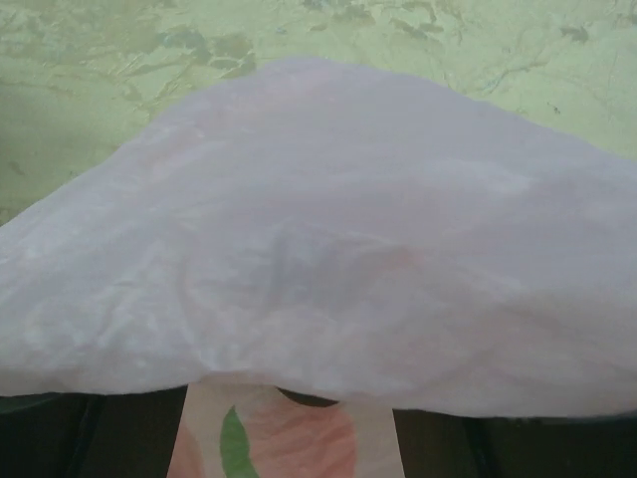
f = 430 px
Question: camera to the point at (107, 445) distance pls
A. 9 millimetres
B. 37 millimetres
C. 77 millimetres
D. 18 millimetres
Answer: C

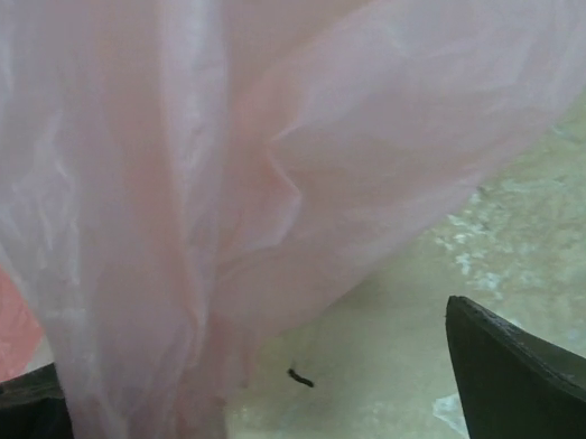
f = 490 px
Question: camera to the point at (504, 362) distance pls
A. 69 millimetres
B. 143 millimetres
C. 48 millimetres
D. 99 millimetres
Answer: D

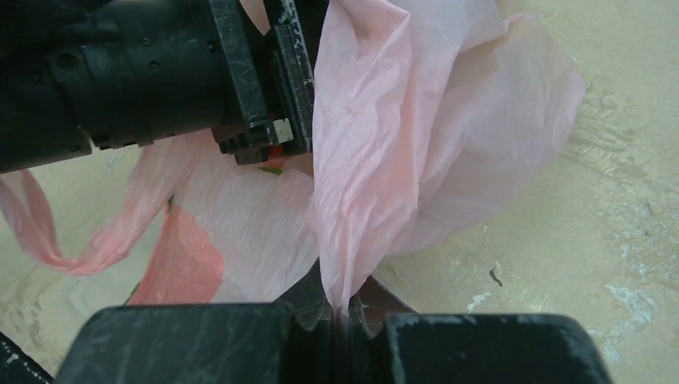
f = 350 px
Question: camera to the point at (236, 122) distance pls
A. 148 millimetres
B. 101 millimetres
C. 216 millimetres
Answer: A

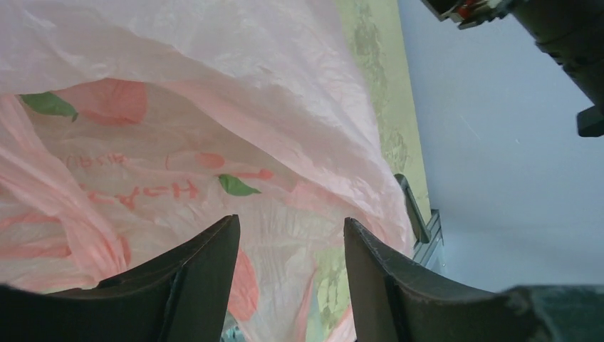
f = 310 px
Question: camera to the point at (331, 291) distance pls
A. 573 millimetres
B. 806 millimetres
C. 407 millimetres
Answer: C

